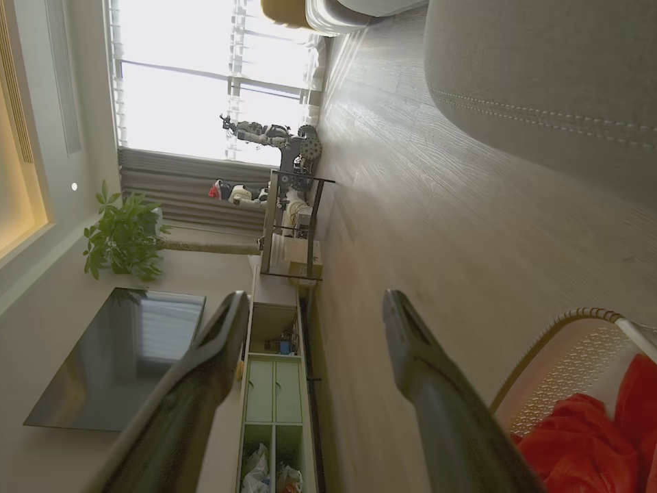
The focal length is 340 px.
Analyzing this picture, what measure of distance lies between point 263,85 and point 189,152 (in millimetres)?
1143

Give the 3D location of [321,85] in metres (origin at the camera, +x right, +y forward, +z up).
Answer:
(-0.080, 3.650, 1.726)

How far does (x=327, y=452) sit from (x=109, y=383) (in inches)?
61.14

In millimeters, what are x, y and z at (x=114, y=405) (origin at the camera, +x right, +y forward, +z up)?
(-1404, 2154, -1047)

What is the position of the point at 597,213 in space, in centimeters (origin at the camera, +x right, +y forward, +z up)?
(41.5, 53.9, 5.0)

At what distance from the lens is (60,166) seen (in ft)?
10.82

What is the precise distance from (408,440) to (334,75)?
9.659 ft

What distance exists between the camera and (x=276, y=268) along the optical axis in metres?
2.65

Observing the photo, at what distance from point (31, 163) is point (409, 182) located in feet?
11.44

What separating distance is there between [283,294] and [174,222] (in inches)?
90.45

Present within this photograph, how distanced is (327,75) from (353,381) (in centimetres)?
298.4

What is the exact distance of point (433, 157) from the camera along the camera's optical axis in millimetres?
1095

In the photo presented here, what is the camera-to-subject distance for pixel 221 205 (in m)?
4.06

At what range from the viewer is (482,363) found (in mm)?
773

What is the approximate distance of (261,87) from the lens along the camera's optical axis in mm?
3636

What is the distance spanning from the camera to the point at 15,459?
1872 millimetres

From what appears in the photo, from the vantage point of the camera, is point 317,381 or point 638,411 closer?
point 638,411

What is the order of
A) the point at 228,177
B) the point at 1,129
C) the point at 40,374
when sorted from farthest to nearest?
the point at 228,177, the point at 1,129, the point at 40,374

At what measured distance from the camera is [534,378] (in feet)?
1.45

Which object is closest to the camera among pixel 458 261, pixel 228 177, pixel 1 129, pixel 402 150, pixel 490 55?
pixel 490 55

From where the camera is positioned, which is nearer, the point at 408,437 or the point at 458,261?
the point at 458,261

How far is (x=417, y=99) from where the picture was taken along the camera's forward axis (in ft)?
4.13

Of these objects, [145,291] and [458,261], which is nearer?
[458,261]
